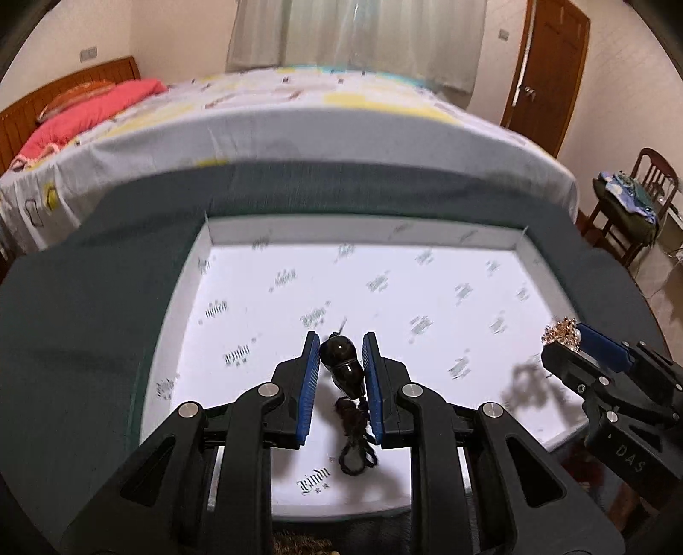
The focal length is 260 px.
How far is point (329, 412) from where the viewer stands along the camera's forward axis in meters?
0.14

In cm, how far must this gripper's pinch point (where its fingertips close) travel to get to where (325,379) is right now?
3.4

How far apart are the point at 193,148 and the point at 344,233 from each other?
0.35 metres

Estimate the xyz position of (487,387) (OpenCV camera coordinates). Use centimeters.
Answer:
(10.0, 7.7, 14.9)

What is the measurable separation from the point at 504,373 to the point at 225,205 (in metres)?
0.33

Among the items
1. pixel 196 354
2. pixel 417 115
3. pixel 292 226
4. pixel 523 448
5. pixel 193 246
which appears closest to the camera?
pixel 523 448

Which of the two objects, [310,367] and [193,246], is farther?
[193,246]

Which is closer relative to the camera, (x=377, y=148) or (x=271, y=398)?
(x=271, y=398)

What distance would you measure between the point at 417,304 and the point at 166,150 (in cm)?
48.5

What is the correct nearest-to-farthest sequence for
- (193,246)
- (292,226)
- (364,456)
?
1. (364,456)
2. (193,246)
3. (292,226)

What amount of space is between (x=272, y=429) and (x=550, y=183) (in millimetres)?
664

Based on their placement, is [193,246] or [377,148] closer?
[193,246]

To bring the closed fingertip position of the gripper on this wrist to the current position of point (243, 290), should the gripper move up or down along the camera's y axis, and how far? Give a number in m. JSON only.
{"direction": "up", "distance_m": 0.024}

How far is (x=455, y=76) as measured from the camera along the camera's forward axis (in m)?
1.27

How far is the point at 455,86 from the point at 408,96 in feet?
3.99

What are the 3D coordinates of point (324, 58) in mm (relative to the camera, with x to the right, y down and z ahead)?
(-110, -1340, 1210)

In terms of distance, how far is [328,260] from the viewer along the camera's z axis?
21.7cm

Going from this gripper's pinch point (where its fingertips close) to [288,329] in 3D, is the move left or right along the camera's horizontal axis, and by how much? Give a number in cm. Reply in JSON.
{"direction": "left", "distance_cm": 3.5}

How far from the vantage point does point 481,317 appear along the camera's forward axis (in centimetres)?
19.0

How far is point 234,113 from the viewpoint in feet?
1.17

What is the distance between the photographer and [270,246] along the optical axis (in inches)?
8.72

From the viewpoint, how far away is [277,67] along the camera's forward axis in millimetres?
1248

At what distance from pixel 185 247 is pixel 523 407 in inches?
10.78

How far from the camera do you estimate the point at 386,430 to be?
0.06 metres

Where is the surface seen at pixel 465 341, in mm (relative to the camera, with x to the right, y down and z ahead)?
(91, 48, 174)

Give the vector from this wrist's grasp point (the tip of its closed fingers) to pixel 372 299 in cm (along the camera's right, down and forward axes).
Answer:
(2.2, -1.7, 6.4)

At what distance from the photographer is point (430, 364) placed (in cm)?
16.1
